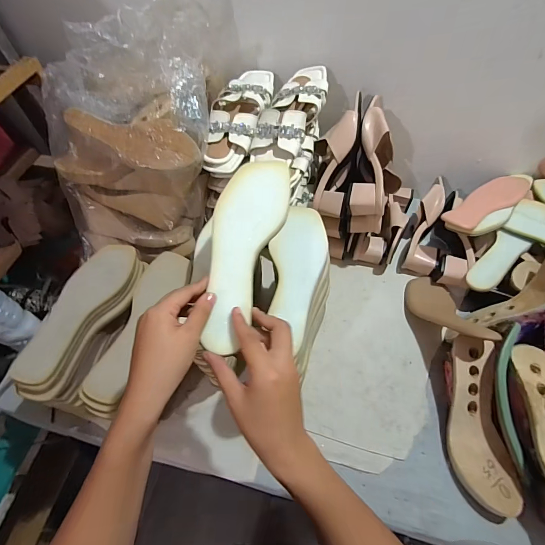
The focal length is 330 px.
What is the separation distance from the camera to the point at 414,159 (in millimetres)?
755

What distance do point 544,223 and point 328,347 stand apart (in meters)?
0.477

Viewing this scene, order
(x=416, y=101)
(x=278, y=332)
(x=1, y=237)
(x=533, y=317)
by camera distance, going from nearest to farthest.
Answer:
(x=278, y=332) → (x=533, y=317) → (x=416, y=101) → (x=1, y=237)

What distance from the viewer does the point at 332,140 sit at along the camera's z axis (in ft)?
1.997

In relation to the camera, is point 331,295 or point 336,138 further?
point 331,295

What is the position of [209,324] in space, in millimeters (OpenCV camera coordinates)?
(-63, 52, 328)

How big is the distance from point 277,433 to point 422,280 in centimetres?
51.7

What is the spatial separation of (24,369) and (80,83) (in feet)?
1.545

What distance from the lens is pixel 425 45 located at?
585mm

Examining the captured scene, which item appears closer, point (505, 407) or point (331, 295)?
point (505, 407)

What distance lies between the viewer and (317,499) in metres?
0.285

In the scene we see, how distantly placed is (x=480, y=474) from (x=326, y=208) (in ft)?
1.680

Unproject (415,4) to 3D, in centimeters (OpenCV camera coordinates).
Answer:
(23.6, -44.5, 54.5)

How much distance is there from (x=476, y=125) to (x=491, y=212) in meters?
0.183

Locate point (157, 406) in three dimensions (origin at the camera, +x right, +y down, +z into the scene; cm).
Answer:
(-9.6, 11.1, 27.4)

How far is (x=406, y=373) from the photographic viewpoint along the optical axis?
0.585 m

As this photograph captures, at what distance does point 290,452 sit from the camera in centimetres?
28.4

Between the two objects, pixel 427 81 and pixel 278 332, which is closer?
pixel 278 332

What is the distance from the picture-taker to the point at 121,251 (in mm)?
551

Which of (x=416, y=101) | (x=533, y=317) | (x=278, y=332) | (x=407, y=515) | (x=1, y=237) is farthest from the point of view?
(x=1, y=237)

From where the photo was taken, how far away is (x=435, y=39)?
57.8 centimetres

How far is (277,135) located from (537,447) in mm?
586

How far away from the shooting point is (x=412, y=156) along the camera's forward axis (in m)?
0.751
